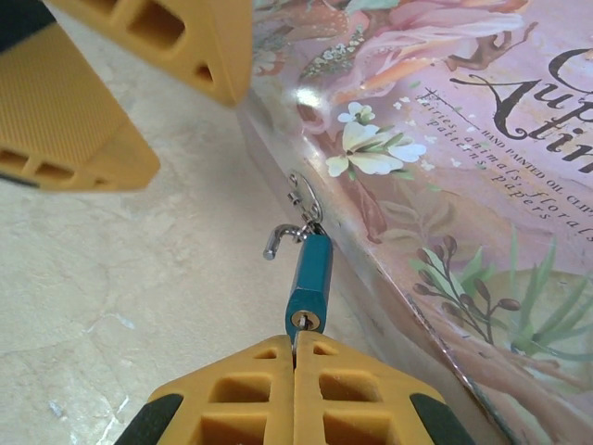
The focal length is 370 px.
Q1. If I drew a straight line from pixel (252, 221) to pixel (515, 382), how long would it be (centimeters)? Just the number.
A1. 16.0

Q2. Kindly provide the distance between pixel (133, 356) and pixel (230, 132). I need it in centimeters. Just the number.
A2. 15.7

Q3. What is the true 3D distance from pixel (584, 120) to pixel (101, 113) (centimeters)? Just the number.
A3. 15.9

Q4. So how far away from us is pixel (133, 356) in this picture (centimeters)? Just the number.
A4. 17.9

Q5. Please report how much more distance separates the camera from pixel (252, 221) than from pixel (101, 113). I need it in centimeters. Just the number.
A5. 9.1

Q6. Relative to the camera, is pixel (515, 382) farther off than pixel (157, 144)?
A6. Nope.

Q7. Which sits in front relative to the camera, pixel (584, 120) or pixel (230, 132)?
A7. pixel (584, 120)

